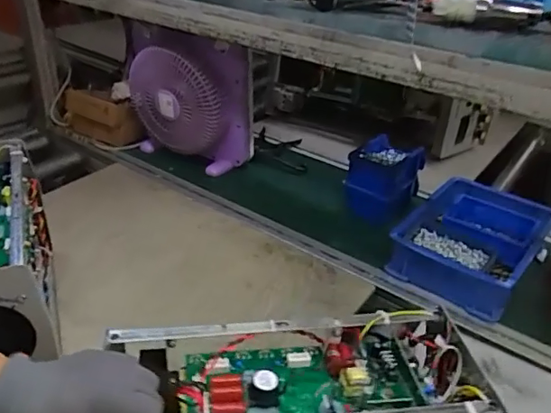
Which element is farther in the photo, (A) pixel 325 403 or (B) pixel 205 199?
(B) pixel 205 199

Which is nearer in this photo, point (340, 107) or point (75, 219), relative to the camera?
point (75, 219)

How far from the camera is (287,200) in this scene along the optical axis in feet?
3.83

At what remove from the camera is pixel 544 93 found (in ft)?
2.27

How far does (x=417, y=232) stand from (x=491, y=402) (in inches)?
22.17

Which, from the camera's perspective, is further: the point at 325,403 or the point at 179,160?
the point at 179,160

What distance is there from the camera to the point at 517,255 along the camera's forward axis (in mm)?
912

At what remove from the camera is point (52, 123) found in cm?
135.5

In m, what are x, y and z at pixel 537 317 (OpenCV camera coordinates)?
(0.484, 0.206, 0.967)

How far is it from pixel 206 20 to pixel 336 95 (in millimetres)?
589

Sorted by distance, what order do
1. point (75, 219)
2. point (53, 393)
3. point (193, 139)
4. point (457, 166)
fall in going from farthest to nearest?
point (457, 166) > point (193, 139) > point (75, 219) > point (53, 393)

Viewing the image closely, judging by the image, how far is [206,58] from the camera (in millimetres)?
1094

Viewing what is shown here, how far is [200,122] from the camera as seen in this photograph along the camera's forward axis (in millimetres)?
1181

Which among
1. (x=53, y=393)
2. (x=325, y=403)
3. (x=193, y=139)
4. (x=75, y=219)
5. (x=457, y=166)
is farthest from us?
(x=457, y=166)

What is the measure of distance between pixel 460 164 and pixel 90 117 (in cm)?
99.8

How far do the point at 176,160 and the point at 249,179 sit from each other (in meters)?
0.19

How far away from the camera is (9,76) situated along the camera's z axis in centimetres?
129.8

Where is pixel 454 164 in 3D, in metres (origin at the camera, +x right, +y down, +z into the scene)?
(0.490, -0.115, 1.422)

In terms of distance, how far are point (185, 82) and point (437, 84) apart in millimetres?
566

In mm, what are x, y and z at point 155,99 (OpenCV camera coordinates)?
(-279, -249, 1183)

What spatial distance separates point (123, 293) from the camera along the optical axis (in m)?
0.92

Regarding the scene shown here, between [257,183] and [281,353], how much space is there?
2.425 feet

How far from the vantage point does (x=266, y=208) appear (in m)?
1.14
